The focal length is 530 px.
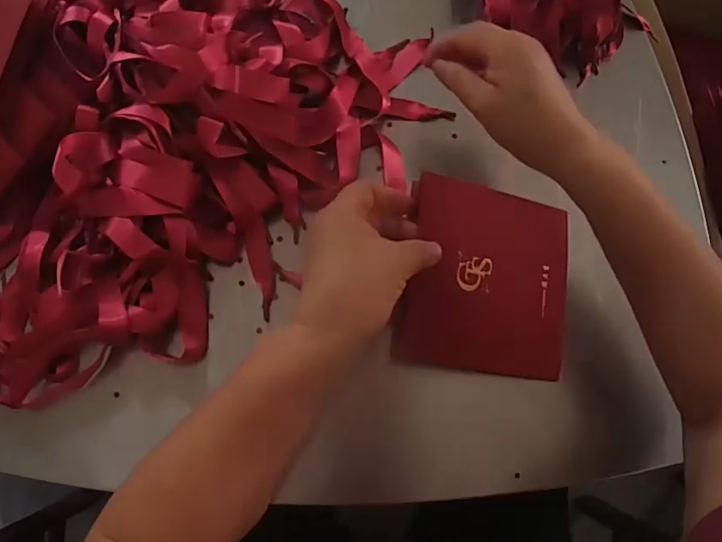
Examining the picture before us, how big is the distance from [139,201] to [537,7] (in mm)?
393

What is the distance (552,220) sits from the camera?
0.422 metres

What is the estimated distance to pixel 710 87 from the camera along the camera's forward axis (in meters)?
0.538

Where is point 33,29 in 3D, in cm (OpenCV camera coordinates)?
(-28.6, -22.0, 37.3)

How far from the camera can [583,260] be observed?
0.423 meters

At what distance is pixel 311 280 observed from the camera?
32.3 cm

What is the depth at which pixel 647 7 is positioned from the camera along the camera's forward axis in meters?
0.531

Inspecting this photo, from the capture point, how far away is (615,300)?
0.428 meters

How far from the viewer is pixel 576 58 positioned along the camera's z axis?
0.470m

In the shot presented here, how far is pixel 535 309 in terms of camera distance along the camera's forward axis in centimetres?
40.2

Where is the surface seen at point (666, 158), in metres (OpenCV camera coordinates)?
(0.305, -0.103, 0.449)

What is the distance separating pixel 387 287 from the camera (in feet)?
1.063

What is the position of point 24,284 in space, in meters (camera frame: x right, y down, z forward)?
(-0.279, 0.015, 0.380)
